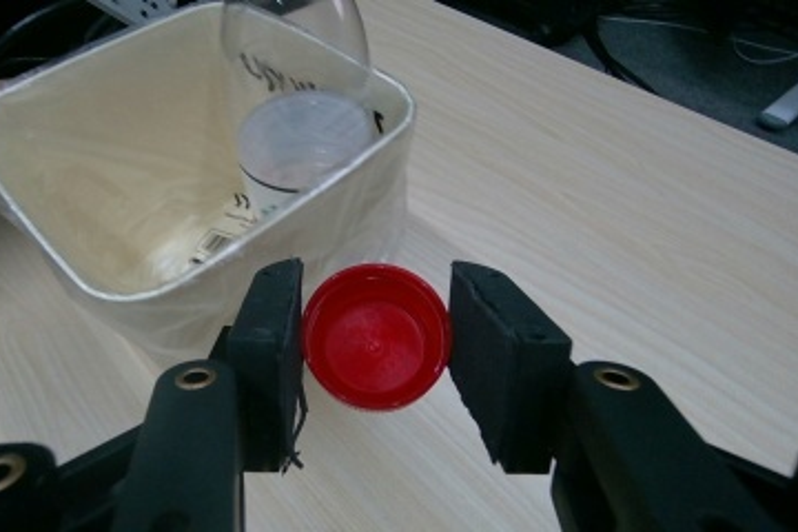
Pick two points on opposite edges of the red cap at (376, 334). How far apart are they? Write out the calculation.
Real size ~ 2.8 cm
Opposite edges: (376, 264), (376, 411)
Size in pixels = 411 - 264 = 147 px
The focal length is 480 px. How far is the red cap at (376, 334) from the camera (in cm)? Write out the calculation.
Depth = focal length * real size / size in pixels = 480 * 2.8 / 147 = 9.1 cm
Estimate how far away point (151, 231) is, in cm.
32.7
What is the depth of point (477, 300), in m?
0.09
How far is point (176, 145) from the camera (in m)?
0.31
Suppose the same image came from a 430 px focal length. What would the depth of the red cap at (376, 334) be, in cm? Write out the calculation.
Depth = focal length * real size / size in pixels = 430 * 2.8 / 147 = 8.2 cm
